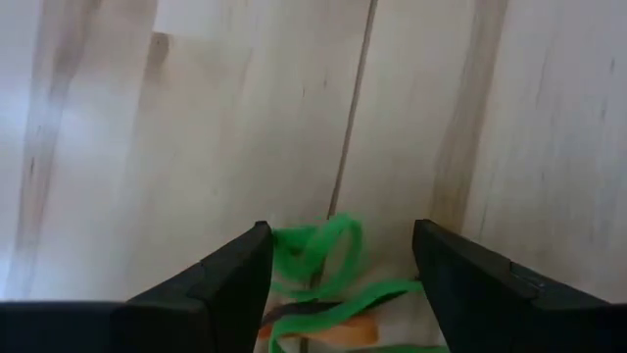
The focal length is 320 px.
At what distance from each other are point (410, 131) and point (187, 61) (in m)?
0.09

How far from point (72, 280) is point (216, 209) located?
0.07m

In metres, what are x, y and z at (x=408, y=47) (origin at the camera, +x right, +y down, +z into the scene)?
(0.033, -0.047, 0.112)

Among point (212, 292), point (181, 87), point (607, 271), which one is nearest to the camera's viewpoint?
point (212, 292)

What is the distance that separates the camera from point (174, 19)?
12.7 centimetres

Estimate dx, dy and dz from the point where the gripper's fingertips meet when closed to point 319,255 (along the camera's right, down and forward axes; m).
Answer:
(-0.009, 0.008, 0.003)

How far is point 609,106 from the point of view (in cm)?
10.1

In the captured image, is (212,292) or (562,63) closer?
(212,292)

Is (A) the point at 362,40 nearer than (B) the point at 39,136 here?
Yes

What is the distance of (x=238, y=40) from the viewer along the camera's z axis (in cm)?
12.2

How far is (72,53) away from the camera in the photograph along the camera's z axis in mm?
134

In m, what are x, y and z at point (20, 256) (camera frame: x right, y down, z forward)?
(-0.126, 0.033, 0.134)

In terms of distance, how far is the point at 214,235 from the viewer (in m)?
0.12

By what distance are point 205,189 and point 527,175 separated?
0.374ft

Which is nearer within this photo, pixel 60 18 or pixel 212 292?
pixel 212 292

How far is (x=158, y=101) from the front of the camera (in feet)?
0.41

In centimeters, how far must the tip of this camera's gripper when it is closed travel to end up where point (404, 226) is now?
2.0

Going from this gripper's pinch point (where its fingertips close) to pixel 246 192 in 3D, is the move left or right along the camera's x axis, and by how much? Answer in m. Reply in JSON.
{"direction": "left", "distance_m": 0.036}

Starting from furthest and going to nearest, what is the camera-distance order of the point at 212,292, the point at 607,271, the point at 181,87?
the point at 181,87, the point at 607,271, the point at 212,292

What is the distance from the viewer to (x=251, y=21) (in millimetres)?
122

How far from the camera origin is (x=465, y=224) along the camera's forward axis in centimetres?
10.6

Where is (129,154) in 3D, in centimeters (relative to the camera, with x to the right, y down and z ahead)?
(-7.5, -1.0, 12.7)

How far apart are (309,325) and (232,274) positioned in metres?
0.05

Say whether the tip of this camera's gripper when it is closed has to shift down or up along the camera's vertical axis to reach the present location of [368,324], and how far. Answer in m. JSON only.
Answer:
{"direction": "down", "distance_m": 0.030}

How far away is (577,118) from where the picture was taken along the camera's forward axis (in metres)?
0.10
